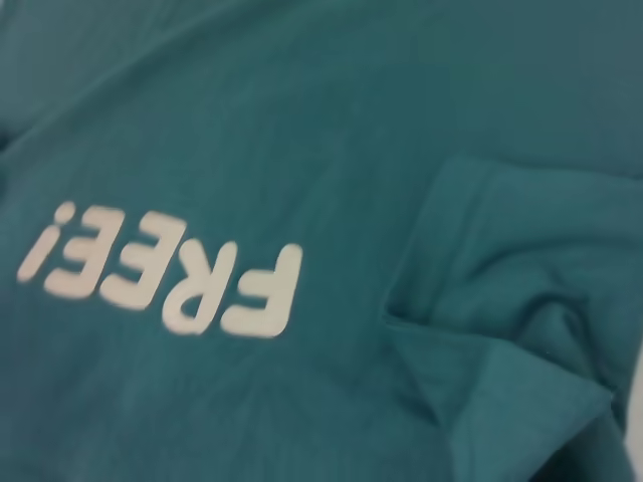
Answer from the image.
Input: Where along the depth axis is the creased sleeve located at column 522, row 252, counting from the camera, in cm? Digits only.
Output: 25.9
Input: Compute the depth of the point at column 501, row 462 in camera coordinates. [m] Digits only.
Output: 0.210
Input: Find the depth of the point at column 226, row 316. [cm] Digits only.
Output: 29.7
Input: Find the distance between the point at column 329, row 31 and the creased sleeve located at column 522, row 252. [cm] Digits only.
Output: 18.1
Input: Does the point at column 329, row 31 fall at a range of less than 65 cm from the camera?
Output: Yes.
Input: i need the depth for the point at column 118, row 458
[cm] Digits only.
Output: 28.3
